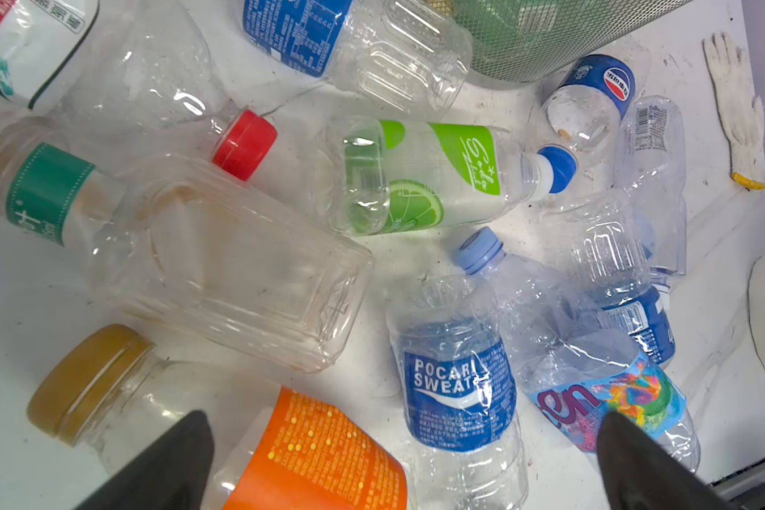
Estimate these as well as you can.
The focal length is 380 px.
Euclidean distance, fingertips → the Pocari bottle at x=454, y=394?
I'd put it at 104 millimetres.

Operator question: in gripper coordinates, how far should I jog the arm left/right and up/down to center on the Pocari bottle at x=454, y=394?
Move the gripper 25 millimetres right and 71 millimetres down.

